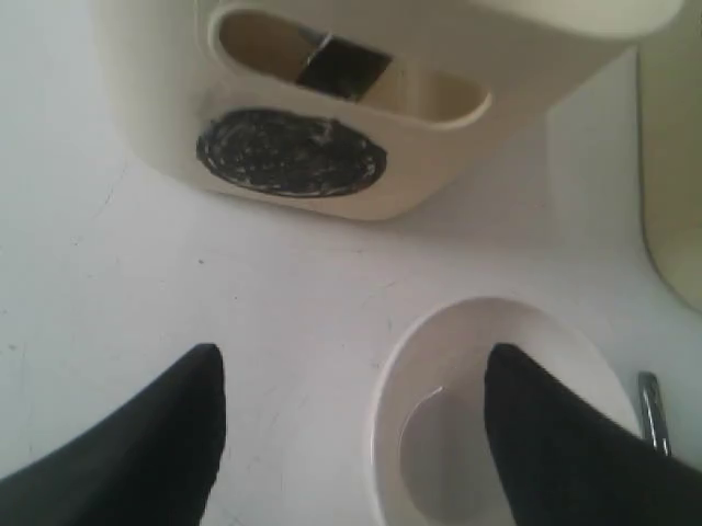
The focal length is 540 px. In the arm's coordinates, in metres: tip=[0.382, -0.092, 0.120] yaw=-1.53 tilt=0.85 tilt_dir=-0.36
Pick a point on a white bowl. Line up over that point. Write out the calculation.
White bowl: at (432, 477)
Spot straight below the gripper: (240, 420)
Gap right in the picture ≈ 0.084 m
Gap up in the picture ≈ -0.020 m
Picture right, in the arm's axes = (cos(yaw), sin(yaw)) = (cos(-1.53), sin(-1.53)) = (0.041, -0.999)
Picture up, in the arm's axes = (-sin(yaw), cos(yaw)) = (0.999, 0.041)
Move = gap right · picture right + gap up · picture up = 0.084 · (0.041, -0.999) + (-0.020) · (0.999, 0.041) = (-0.017, -0.085) m
New position = tip + move = (0.382, -0.092) + (-0.017, -0.085) = (0.365, -0.177) m
Distance to move = √((-0.017)² + (-0.085)²) = 0.087 m
Lined up already (within 0.02 m)? 0.087 ≥ 0.02, so no
